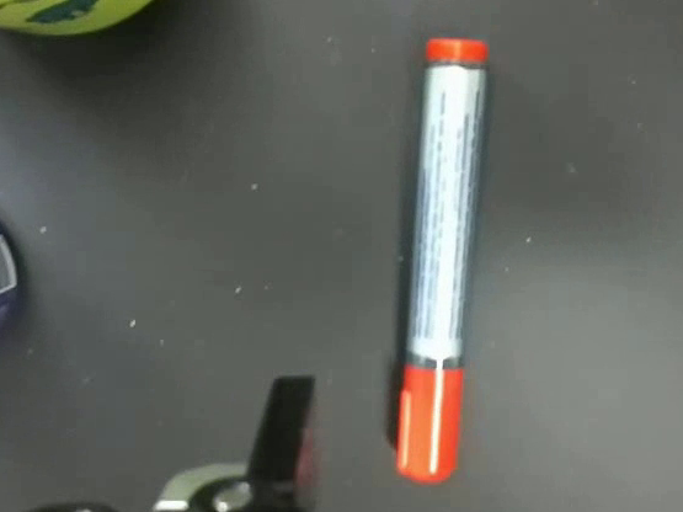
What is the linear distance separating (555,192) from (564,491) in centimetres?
9.7

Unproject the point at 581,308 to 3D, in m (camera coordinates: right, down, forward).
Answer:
(0.075, 0.016, 0.276)

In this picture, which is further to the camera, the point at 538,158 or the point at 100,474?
the point at 100,474

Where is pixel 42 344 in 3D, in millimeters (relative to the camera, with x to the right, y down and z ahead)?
(-93, 28, 286)

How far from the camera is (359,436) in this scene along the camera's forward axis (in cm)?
28.6

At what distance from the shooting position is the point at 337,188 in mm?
274

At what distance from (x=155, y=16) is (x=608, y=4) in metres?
0.131

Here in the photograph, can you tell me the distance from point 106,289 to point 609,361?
15.8cm

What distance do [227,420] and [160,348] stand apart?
3.1cm

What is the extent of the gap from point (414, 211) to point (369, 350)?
1.80 inches

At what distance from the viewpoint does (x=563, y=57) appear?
0.264 m

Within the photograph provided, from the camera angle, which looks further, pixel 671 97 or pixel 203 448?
pixel 203 448

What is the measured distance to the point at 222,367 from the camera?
0.935ft

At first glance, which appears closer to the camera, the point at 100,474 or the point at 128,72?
the point at 128,72

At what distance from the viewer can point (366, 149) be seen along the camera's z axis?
27.2 cm

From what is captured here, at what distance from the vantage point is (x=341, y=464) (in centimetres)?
28.8

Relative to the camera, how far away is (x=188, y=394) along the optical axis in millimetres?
287

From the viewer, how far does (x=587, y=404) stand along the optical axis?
0.281 metres

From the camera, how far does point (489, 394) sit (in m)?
0.282

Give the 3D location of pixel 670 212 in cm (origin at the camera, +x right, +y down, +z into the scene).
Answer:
(10.0, -1.3, 27.0)

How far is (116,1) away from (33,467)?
0.149 m
